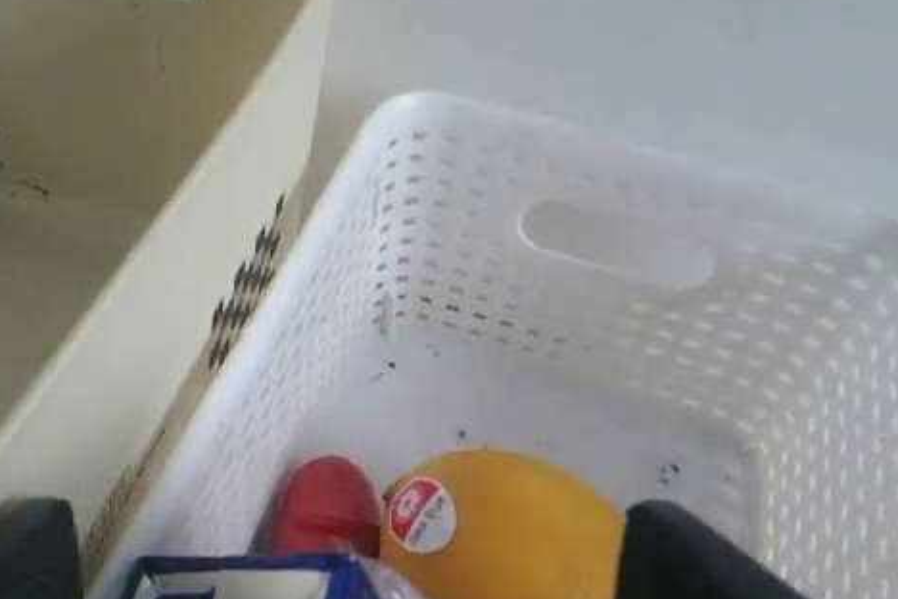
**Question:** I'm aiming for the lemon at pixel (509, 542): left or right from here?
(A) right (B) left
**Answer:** (A) right

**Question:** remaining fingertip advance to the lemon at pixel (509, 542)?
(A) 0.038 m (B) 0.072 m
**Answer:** (B) 0.072 m

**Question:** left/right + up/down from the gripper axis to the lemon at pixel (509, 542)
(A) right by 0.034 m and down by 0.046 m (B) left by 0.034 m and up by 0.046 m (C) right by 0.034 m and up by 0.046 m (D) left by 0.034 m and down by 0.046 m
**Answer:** (A) right by 0.034 m and down by 0.046 m

